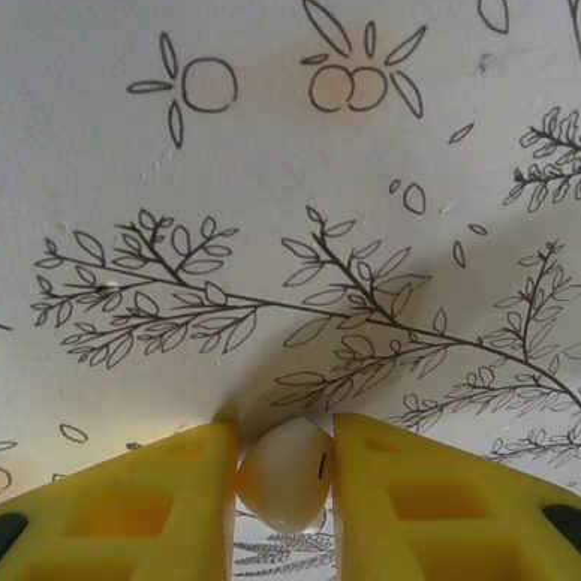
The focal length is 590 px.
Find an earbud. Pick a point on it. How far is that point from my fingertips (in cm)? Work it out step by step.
Where the fingertips would meet: at (281, 443), depth ≈ 9.3 cm
Earbud: at (285, 476), depth ≈ 8.7 cm
Forward = object depth - fingertip depth = 8.7 - 9.3 = -0.6 cm
Right of the fingertips ≈ 0.1 cm
Down from the fingertips ≈ 0.2 cm
Distance = √(forward² + right² + down²) = √((-0.6)² + 0.1² + 0.2²) = 0.6 cm
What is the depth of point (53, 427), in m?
0.078
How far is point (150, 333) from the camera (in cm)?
7.3
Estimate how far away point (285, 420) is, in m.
0.093
